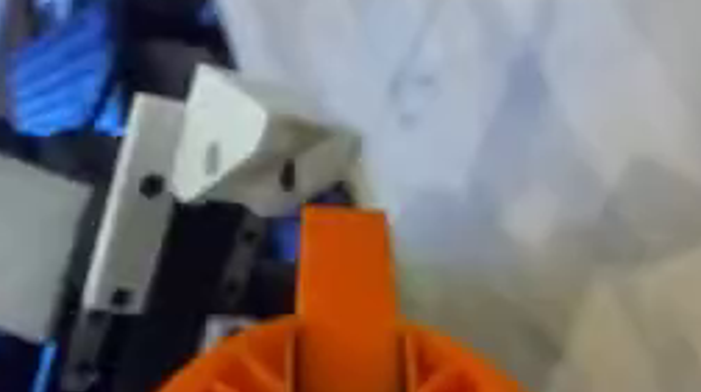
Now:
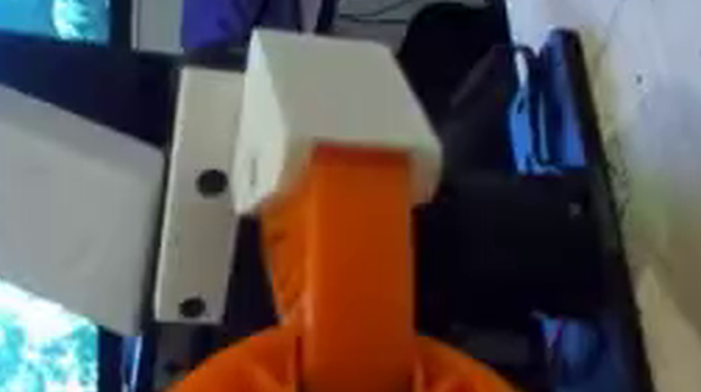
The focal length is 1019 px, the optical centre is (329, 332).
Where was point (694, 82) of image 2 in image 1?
[446, 184]
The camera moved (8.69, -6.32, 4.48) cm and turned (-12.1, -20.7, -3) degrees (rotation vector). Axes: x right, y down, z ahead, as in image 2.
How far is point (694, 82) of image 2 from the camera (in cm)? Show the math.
Match in image 1: (446, 184)
Lens distortion: small
Corrected for the turn = (446, 184) rotated by (12.1, 20.7, 3) degrees = (891, -64)
Parallax in x = 891 - 694 = 197 px
Pixels from centre = 891 - 329 = 562 px
Depth = (focal length * move right - pixels from centre * move ahead) / parallax = (1019 * 8.69 - 562 * 4.48) / 197 = (8855.11 - 2517.76) / 197 = 6337.35 / 197 = 32.2 cm
